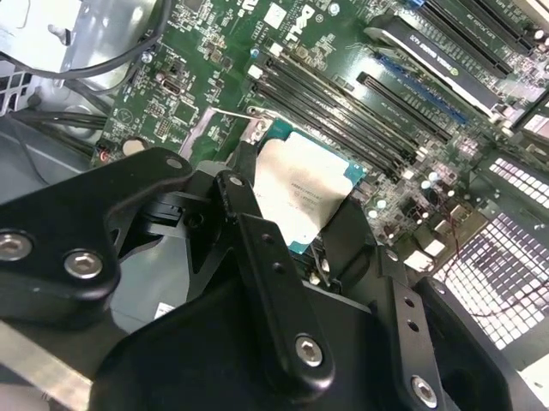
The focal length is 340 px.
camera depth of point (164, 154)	4.2 in
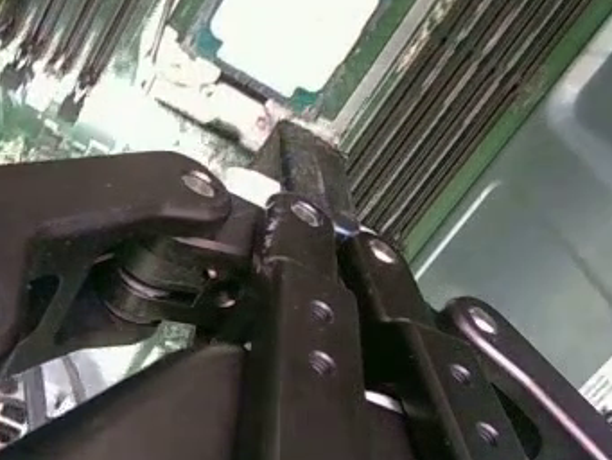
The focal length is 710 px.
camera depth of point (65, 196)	3.6 in
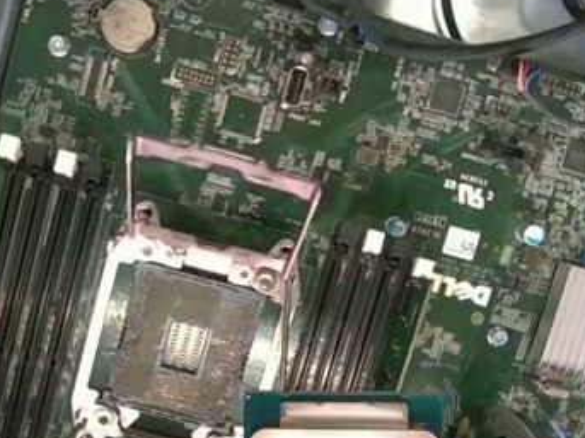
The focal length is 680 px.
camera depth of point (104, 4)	9.8 in
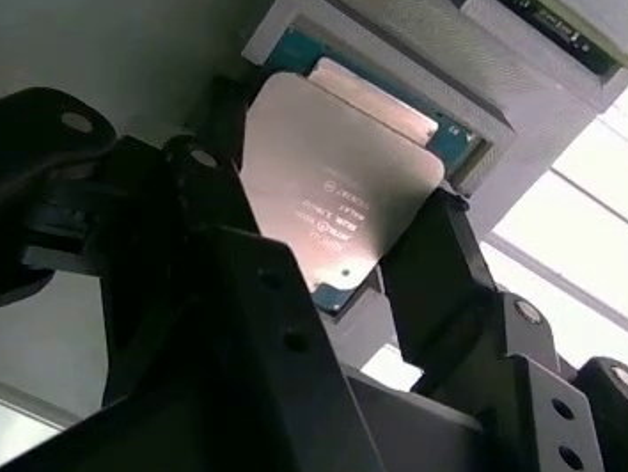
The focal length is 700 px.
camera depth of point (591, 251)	7.3 in
